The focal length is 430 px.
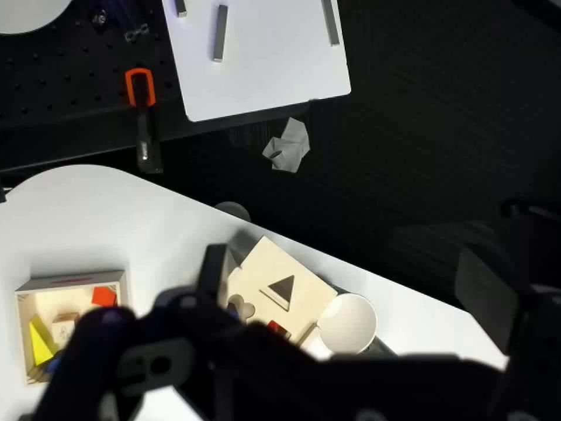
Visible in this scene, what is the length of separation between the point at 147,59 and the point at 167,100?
6.0 cm

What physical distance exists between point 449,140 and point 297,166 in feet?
1.928

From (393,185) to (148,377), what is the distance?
4.981ft

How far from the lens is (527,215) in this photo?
1698 mm

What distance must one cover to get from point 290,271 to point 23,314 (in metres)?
0.379

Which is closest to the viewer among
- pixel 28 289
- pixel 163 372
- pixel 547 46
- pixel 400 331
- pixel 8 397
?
pixel 163 372

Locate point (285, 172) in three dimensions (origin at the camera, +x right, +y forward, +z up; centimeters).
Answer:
(1.6, 145.6, 12.8)

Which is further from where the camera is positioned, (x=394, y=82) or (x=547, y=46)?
(x=547, y=46)

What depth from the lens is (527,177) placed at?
1.680m

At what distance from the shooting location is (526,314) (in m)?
0.114

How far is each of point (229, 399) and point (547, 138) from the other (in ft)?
6.283

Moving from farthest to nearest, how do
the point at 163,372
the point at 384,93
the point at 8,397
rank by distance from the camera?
the point at 384,93
the point at 8,397
the point at 163,372

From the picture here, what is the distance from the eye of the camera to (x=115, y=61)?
0.574m

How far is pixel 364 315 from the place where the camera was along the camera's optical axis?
654 millimetres

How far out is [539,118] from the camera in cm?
166.9

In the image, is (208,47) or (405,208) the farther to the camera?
(405,208)

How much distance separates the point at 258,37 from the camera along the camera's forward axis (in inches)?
24.41

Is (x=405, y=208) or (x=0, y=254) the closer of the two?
(x=0, y=254)

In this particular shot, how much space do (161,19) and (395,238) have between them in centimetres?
120.7

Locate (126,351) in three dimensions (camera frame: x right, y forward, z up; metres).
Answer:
(-0.036, 0.099, -0.033)

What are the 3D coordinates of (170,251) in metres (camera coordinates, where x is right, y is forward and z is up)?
(-0.167, 0.643, -0.062)

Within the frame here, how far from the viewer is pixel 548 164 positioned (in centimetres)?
169.5

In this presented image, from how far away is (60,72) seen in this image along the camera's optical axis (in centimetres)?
56.0
